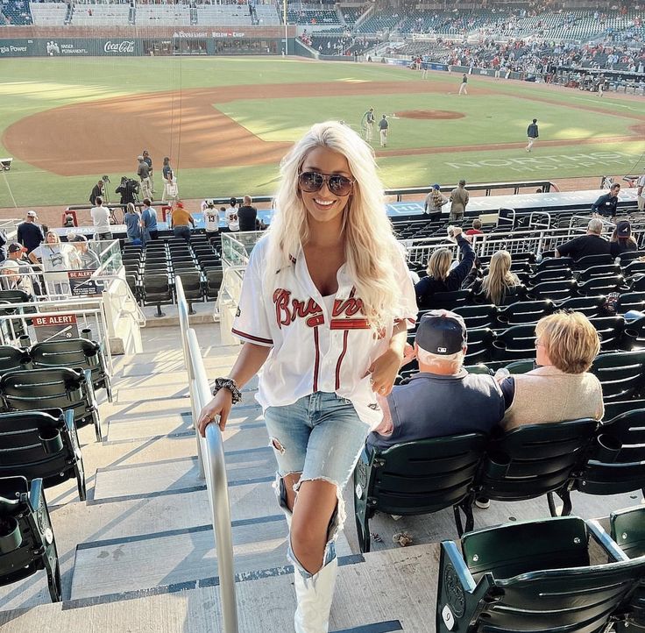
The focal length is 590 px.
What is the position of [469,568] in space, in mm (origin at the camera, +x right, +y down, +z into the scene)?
(572, 981, 2291)

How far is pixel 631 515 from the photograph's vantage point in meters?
2.48

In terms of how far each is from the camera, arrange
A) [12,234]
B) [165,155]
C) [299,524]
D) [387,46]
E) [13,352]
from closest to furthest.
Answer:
[299,524] → [13,352] → [12,234] → [165,155] → [387,46]

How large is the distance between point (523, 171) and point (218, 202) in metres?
12.9

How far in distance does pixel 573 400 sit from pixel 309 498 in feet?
5.71

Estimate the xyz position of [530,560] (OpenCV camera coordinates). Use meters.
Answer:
(0.82, 0.96, 2.32)

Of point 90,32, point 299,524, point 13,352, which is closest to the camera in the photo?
point 299,524

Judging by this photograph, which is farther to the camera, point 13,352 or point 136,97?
point 136,97

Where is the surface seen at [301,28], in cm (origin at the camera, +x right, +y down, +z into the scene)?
(-263, -3524, 7200)

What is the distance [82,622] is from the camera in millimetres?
2443

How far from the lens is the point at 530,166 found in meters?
25.3

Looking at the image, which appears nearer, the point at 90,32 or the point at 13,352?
the point at 13,352

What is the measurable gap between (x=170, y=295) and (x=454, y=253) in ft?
17.4

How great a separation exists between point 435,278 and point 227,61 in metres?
60.1

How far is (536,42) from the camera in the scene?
6312cm

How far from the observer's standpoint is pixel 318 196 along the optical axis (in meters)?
2.34

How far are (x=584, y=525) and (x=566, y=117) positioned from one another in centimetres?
3784

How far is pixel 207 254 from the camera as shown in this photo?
42.9 ft

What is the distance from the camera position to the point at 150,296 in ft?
34.0

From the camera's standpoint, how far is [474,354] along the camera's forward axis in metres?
4.92

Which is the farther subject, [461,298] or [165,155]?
[165,155]

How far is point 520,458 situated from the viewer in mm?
3020

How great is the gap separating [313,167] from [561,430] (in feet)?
6.02
